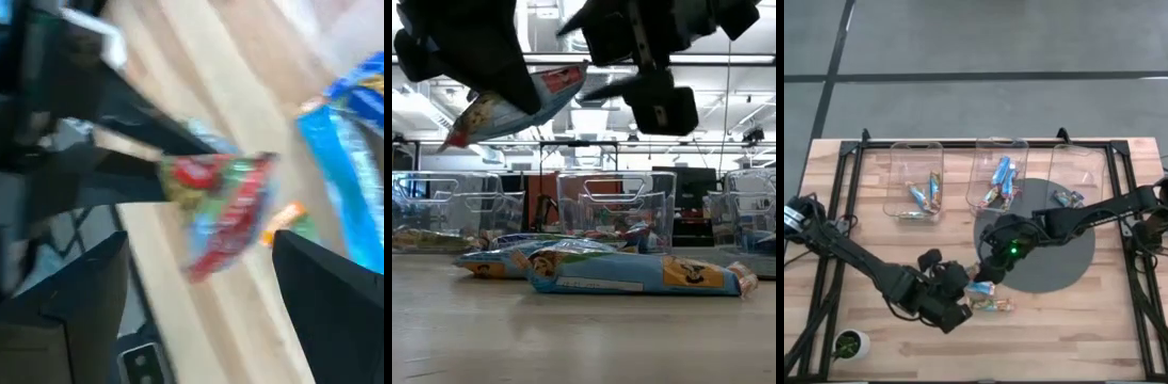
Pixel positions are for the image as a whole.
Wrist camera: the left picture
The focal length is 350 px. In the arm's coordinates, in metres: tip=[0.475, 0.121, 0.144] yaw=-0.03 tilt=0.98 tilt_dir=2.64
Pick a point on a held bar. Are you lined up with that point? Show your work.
Held bar: pixel (221, 208)
Going straight down, the gripper lands at: (382, 228)
Offset right in the image ≈ -0.005 m
Offset up in the image ≈ 0.013 m
Image right, in the arm's axes = (cos(yaw), sin(yaw)) = (cos(-0.03), sin(-0.03)) = (1.000, -0.030)
Image up, in the arm's axes = (-sin(yaw), cos(yaw)) = (0.030, 1.000)
Move = offset right × image right + offset up × image up = -0.005 × (1.000, -0.030) + 0.013 × (0.030, 1.000) = (-0.005, 0.013) m
Target = tip + move = (0.475, 0.121) + (-0.005, 0.013) = (0.470, 0.134) m
Length of the move = √((-0.005)² + 0.013²) = 0.014 m
Lined up (within 0.02 m)? 0.014 < 0.02, so yes
